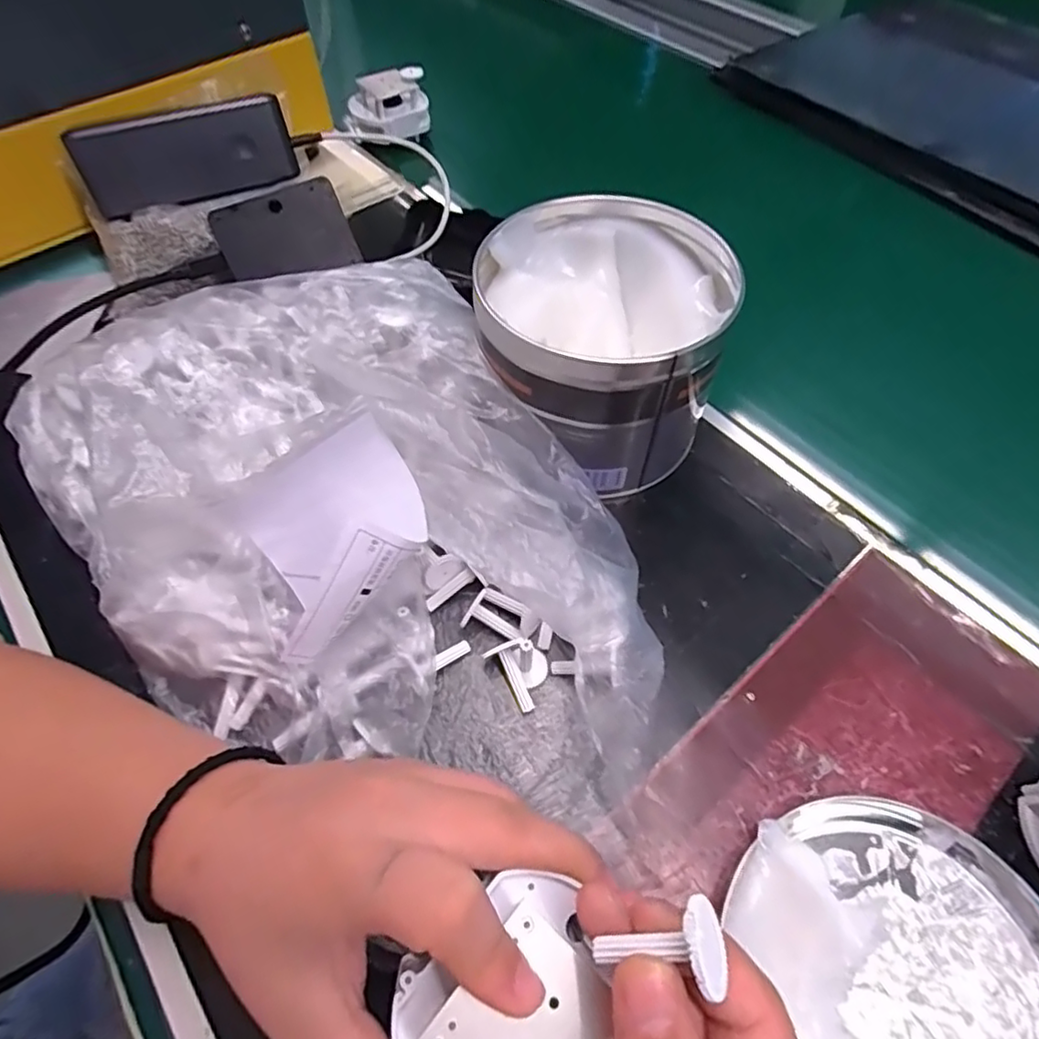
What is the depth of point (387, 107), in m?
0.52
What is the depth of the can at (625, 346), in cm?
32.9
